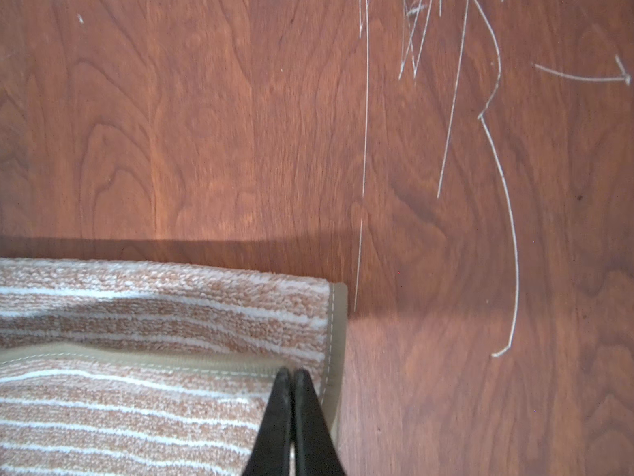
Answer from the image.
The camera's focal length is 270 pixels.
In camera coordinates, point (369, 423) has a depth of 15cm.
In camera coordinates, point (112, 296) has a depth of 14cm.
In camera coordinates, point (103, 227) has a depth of 16cm.
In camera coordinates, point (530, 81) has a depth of 15cm.
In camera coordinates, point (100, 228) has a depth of 16cm.
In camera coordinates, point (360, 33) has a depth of 15cm.
